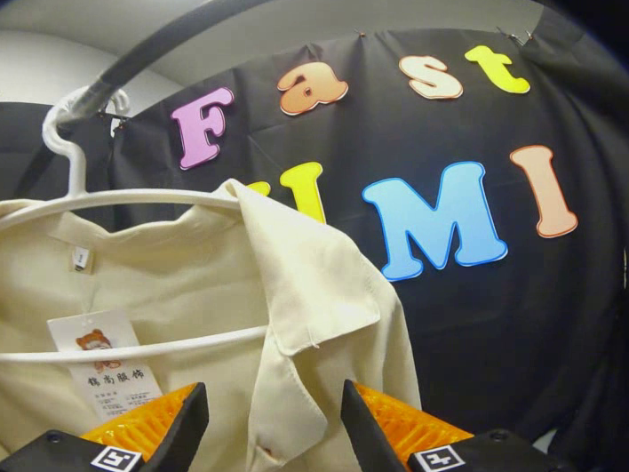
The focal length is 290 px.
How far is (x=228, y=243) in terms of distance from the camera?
0.15 m

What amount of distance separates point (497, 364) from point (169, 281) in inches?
32.60

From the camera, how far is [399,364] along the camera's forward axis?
0.15m

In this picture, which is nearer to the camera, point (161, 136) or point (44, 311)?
point (44, 311)

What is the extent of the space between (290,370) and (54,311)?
14.0 centimetres

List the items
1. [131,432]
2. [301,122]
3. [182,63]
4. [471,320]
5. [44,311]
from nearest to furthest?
[131,432], [44,311], [471,320], [301,122], [182,63]

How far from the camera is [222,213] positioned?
0.482 ft

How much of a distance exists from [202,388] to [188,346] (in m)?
0.03

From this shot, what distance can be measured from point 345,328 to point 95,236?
141mm

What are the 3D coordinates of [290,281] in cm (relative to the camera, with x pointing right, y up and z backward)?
(-1.1, -2.4, -13.2)

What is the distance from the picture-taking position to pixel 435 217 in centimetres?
67.7

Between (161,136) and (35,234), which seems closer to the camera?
(35,234)

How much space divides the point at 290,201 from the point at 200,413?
0.70 m

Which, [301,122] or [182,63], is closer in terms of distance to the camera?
[301,122]

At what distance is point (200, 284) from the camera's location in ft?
0.47

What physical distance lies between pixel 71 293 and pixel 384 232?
671 millimetres

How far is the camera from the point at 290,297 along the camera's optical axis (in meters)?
0.13

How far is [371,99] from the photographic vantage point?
0.75m

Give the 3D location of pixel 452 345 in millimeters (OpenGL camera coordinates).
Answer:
(371, -305, -625)

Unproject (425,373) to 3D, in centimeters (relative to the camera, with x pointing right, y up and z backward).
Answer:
(31.2, -39.9, -63.1)

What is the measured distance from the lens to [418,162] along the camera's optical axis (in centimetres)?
70.3

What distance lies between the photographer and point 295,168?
0.78 meters

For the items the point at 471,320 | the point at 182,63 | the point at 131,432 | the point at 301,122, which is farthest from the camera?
the point at 182,63
